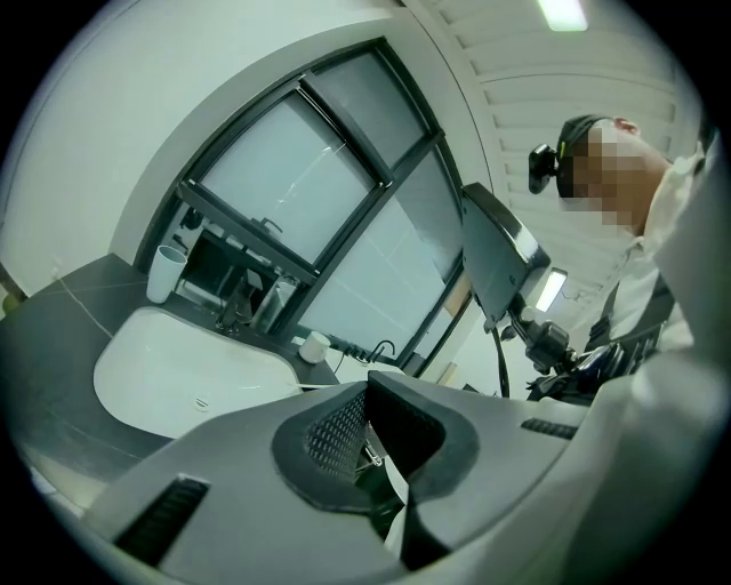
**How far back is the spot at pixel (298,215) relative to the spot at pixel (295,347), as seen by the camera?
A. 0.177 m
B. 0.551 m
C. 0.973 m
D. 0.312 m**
D

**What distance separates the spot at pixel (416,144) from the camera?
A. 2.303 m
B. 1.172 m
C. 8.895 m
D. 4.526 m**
B

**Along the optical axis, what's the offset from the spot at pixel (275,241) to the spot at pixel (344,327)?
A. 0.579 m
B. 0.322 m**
A

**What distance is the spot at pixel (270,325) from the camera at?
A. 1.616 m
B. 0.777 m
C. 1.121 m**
C

